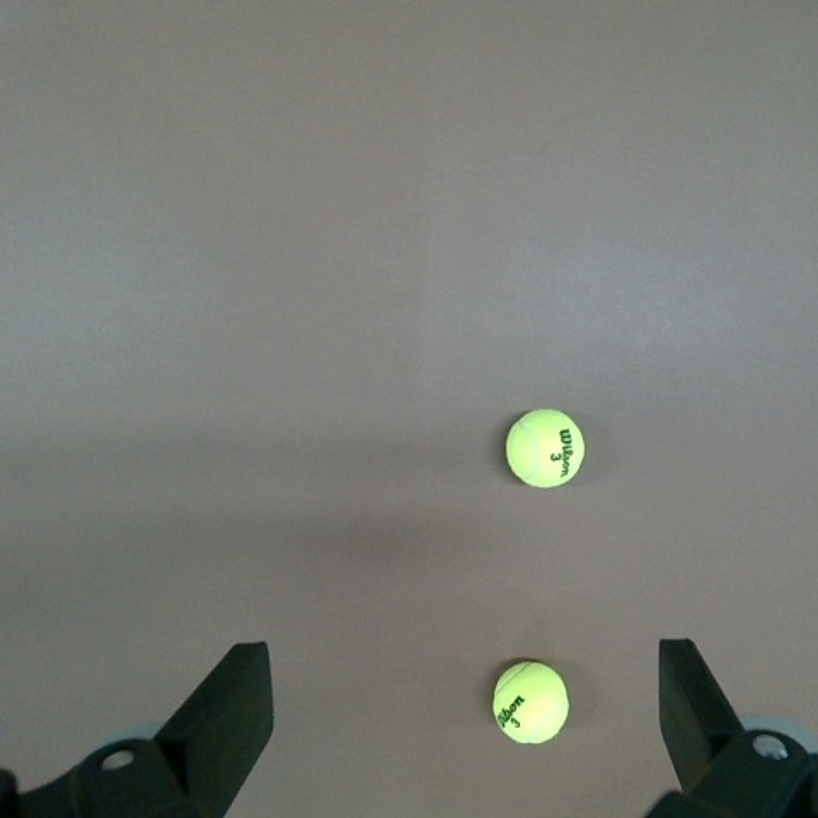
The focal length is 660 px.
from the fingertips, is the yellow-green tennis ball at (x=544, y=447) under 16 centimeters away
(a) No
(b) Yes
(a)

